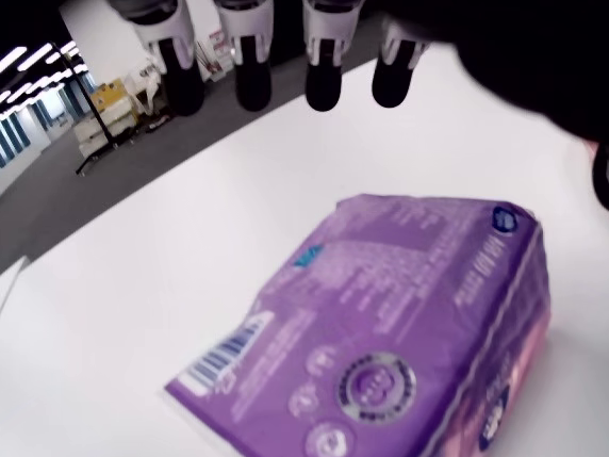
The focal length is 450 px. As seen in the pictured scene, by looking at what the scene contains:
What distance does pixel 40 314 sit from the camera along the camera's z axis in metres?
0.439

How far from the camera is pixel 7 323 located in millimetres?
469

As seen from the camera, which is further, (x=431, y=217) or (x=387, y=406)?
(x=431, y=217)

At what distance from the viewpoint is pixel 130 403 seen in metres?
0.253

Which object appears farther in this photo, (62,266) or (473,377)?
(62,266)

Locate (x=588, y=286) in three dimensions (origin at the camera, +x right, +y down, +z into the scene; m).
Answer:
(0.136, 0.028, 0.178)

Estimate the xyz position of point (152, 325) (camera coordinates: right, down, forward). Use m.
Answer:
(-0.116, 0.074, 0.320)

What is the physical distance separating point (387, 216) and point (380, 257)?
2.4cm

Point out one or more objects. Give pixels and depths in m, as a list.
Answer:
- pack (399, 366): 0.108 m

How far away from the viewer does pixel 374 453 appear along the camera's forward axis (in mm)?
92

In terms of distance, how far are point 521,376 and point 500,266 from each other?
2.11 inches

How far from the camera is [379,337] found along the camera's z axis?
116 millimetres

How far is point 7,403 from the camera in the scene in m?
0.311

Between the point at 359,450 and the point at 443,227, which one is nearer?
the point at 359,450

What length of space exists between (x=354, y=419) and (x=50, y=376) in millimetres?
333

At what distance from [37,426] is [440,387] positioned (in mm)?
316

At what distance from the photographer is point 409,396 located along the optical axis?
0.332 ft

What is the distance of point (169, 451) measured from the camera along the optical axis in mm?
207
